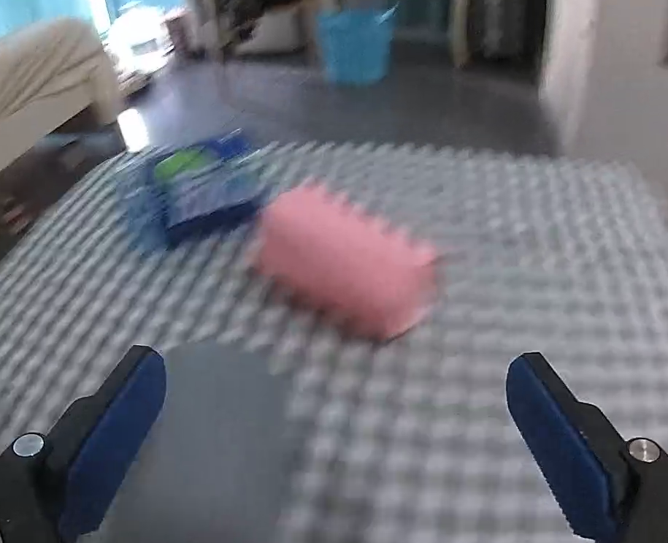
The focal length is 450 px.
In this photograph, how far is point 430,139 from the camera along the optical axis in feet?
4.964

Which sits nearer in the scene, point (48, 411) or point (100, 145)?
point (48, 411)

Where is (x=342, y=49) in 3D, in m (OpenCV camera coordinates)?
(0.034, -0.975, 1.819)

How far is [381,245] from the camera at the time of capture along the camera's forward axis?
24.1 cm

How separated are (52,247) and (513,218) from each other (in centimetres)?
39.6

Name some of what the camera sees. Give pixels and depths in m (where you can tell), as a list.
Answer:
- checked tablecloth (448, 468): 0.199 m
- grey cup (211, 460)

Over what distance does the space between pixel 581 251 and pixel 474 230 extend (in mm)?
83

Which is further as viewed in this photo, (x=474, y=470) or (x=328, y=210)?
(x=328, y=210)

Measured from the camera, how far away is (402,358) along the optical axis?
251mm

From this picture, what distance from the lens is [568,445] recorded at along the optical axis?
0.076 m

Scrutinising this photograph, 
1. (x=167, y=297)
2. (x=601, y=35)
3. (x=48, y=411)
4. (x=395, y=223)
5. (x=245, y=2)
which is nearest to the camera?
(x=48, y=411)

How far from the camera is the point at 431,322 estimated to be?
0.267 metres

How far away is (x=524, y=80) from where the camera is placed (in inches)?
73.99

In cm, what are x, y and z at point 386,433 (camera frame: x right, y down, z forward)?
(2.6, 8.2, 21.8)

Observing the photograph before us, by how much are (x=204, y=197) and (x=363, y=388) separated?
0.178 metres

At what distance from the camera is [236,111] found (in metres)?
1.829

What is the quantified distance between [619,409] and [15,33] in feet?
6.525

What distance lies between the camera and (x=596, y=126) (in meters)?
1.005
